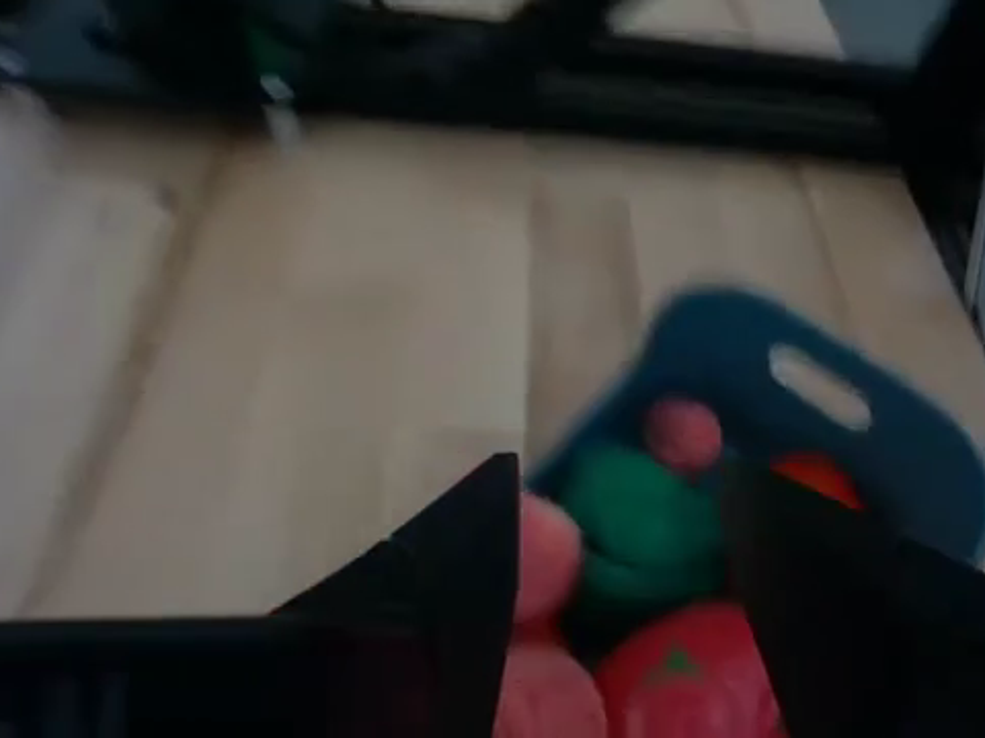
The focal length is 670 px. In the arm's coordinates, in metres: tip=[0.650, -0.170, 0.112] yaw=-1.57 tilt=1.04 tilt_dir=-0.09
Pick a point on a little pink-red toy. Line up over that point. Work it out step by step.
Little pink-red toy: at (686, 439)
Where the gripper would land: (563, 636)
Gap right in the image ≈ 0.037 m
Gap up in the image ≈ 0.058 m
Image right, in the arm's axes = (cos(yaw), sin(yaw)) = (cos(-1.57), sin(-1.57)) = (0.001, -1.000)
Image up, in the arm's axes = (-sin(yaw), cos(yaw)) = (1.000, 0.001)
Move = gap right × image right + gap up × image up = 0.037 × (0.001, -1.000) + 0.058 × (1.000, 0.001) = (0.058, -0.037) m
New position = tip + move = (0.650, -0.170) + (0.058, -0.037) = (0.708, -0.207) m
Distance to move = √(0.058² + (-0.037)²) = 0.069 m
Lined up already (within 0.02 m)? 0.069 ≥ 0.02, so no
